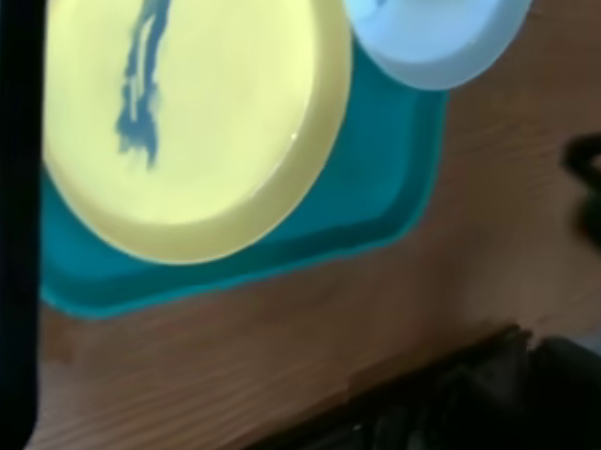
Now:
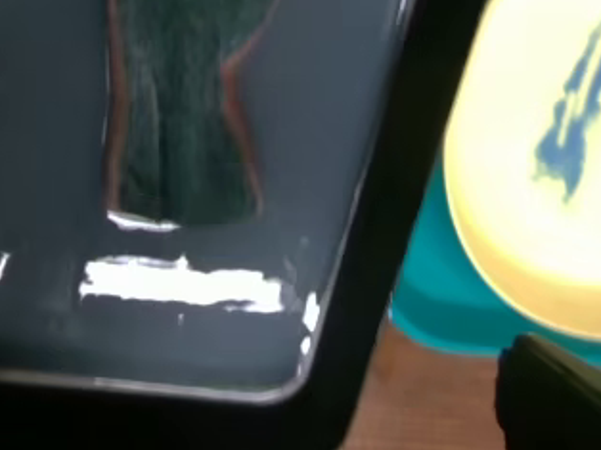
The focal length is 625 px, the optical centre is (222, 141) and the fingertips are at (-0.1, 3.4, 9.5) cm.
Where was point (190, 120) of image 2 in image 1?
out of view
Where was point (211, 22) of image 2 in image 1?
out of view
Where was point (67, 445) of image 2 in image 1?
out of view
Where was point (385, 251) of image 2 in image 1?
[27, 248]
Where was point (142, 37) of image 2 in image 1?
out of view
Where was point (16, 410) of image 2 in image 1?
out of view
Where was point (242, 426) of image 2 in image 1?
out of view
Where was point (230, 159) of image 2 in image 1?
out of view
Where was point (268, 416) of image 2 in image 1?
out of view
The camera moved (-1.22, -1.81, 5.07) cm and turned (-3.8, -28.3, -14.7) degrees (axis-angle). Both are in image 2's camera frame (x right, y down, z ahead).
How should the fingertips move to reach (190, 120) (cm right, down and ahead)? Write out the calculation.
In image 1: out of view, so can't triangulate
Depth by eye ≈ 21.2 cm
Right of the camera = (x − centre x) × depth / focal length = (190 − 222) × 21.2 / 625 = -1.1 cm
Down from the camera = (y − centre y) × depth / focal length = (120 − 141) × 21.2 / 625 = -0.7 cm
Offset = (right, down, depth) − fingertips = (-1.1, -0.7, 21.2) − (-0.1, 3.4, 9.5) = (-1.0, -4.1, 11.7) cm
Would the fingertips close on that exact spot? no
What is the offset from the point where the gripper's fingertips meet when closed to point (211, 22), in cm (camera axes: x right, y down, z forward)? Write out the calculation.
In image 1: out of view, so can't triangulate
Depth by eye ≈ 20.2 cm
Right of the camera = (x − centre x) × depth / focal length = (211 − 222) × 20.2 / 625 = -0.4 cm
Down from the camera = (y − centre y) × depth / focal length = (22 − 141) × 20.2 / 625 = -3.8 cm
Offset = (right, down, depth) − fingertips = (-0.4, -3.8, 20.2) − (-0.1, 3.4, 9.5) = (-0.3, -7.2, 10.7) cm
Would the fingertips close on that exact spot? no
